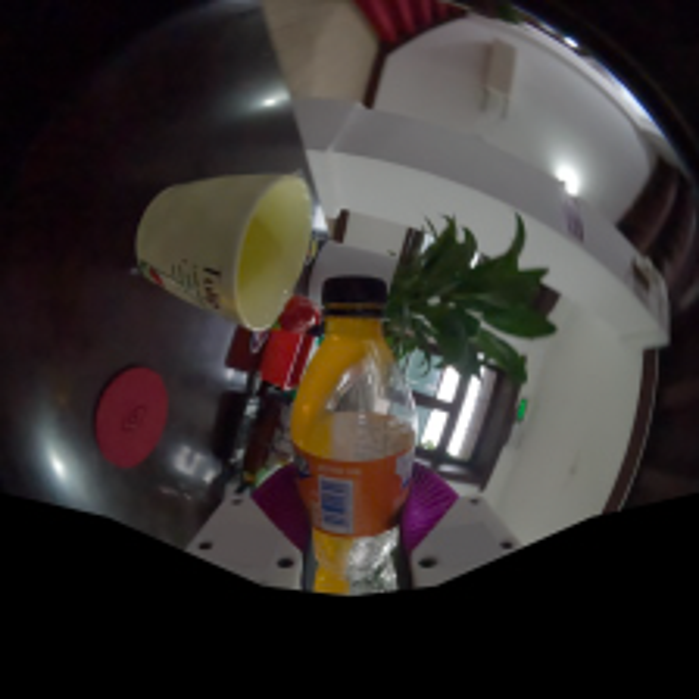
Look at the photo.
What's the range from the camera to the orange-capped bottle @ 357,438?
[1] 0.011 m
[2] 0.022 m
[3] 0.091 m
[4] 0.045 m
3
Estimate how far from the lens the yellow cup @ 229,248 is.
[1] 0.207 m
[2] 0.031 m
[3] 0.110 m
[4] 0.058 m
3
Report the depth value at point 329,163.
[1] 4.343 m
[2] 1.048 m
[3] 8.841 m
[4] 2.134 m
2
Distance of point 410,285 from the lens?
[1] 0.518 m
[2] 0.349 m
1
